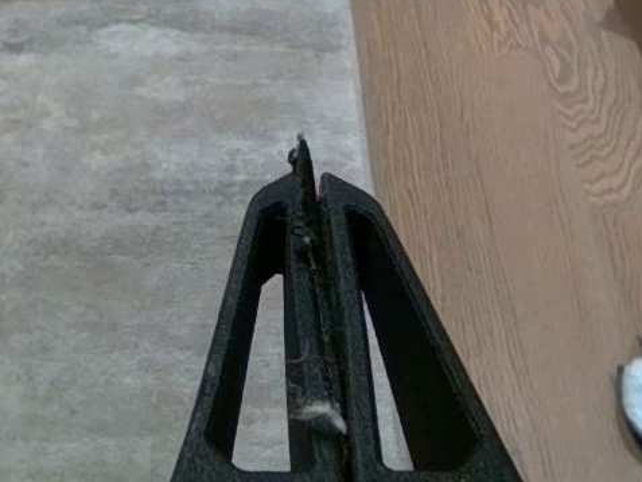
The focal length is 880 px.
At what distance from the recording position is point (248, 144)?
1126 millimetres

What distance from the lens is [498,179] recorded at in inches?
44.14

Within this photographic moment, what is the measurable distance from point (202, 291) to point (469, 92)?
510 mm

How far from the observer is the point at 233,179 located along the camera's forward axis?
3.509 feet

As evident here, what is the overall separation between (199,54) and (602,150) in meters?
0.56

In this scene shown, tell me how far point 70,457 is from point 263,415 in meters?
0.19

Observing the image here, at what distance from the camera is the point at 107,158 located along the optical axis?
1.09 meters

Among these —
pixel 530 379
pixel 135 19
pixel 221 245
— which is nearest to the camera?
pixel 530 379

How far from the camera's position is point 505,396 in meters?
0.91

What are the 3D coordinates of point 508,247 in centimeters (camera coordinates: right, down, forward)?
(21.6, 0.7, 104.9)

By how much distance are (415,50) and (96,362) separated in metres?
0.68

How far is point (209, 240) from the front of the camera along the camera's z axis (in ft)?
3.31

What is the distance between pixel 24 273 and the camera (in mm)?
954

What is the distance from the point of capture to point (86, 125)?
1.13 m

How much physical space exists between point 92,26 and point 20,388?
2.054ft

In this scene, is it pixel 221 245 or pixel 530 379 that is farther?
pixel 221 245

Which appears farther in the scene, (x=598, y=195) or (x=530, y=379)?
(x=598, y=195)

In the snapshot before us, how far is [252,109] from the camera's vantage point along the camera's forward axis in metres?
1.17

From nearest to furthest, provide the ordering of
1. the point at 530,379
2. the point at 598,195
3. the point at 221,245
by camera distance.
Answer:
1. the point at 530,379
2. the point at 221,245
3. the point at 598,195

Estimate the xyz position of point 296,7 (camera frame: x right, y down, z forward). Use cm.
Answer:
(-4.1, -35.8, 134.0)

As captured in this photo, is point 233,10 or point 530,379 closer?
point 530,379

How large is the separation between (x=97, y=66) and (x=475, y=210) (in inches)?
22.02

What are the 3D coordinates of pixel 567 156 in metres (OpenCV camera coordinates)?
(0.314, -0.109, 1.162)
